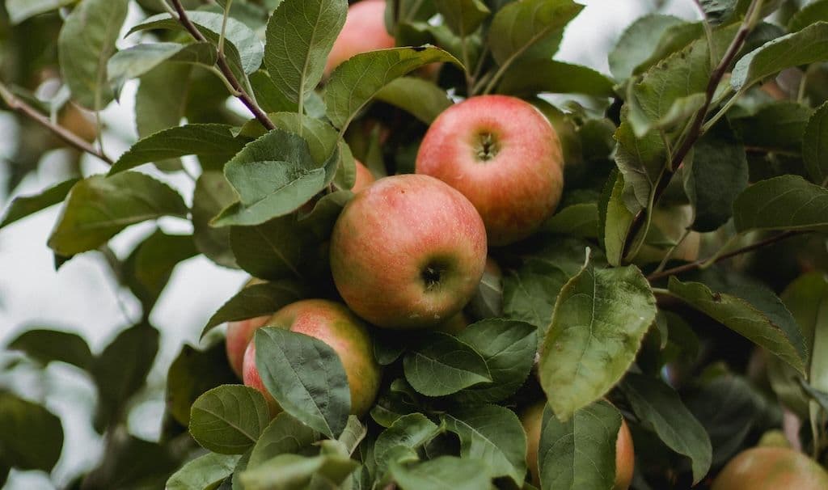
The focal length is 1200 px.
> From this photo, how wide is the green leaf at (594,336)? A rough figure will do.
Around 4 cm.
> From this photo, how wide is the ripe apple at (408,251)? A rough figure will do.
Around 7 cm.
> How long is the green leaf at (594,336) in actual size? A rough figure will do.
Around 7 cm.
